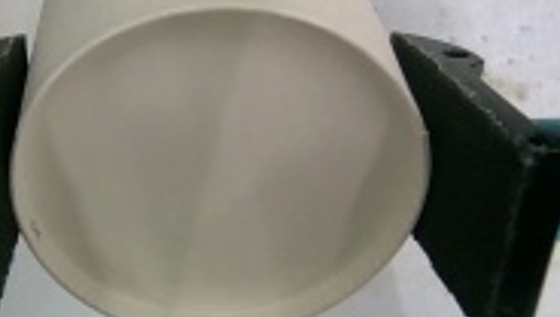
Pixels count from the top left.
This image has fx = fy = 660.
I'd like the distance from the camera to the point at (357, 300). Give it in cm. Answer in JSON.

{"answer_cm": 18.9}

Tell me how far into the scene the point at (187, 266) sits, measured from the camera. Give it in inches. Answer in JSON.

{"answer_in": 3.5}

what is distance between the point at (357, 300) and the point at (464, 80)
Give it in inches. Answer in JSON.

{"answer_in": 4.4}

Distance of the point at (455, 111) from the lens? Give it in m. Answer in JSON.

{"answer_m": 0.087}

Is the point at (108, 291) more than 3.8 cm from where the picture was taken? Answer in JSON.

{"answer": true}

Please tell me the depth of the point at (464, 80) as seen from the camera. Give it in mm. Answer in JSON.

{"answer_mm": 89}

